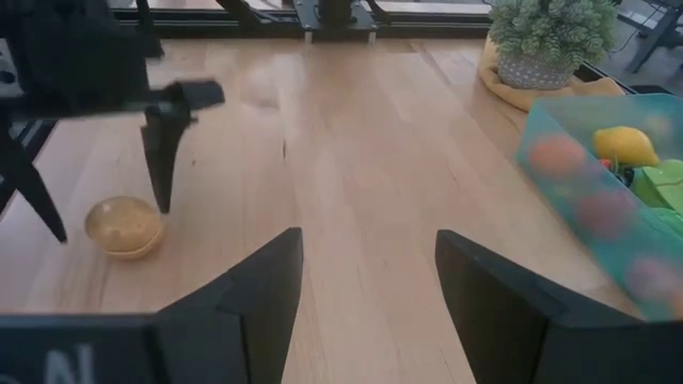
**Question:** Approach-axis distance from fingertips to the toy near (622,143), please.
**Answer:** Something like 263 mm.

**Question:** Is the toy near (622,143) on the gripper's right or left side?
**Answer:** Right!

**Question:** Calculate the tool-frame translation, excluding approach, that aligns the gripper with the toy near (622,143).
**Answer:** Go 290 mm right and 26 mm down.

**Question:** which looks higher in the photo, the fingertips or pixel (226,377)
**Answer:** The fingertips are higher in the photo.

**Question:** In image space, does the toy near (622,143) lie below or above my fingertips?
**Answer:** The toy near (622,143) appears above the fingertips in the photo.

